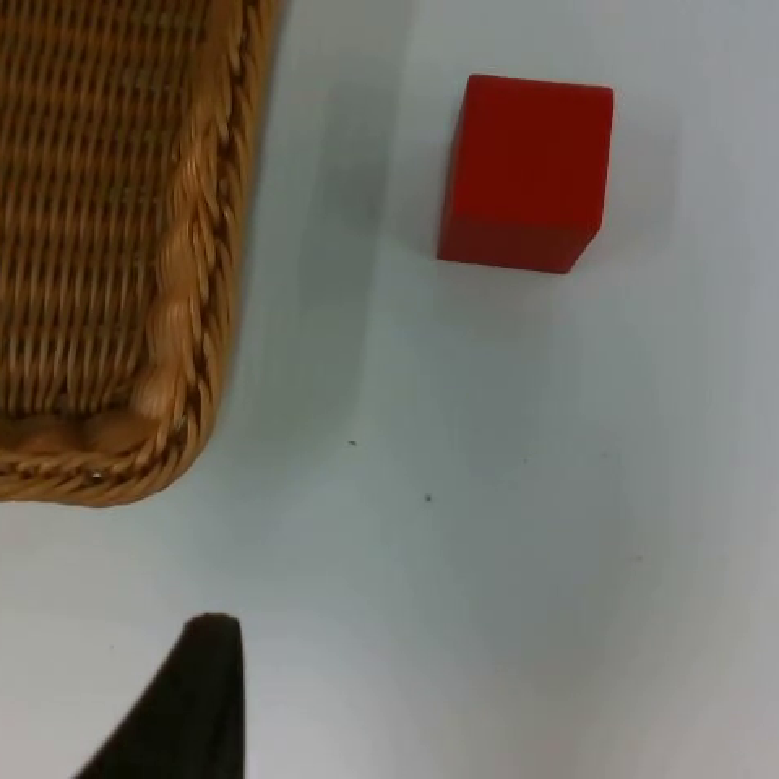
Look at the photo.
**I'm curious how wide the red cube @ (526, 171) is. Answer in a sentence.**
The breadth of the red cube @ (526, 171) is about 5 cm.

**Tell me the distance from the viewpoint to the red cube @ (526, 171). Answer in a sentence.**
The red cube @ (526, 171) appears at a camera distance of 33 cm.

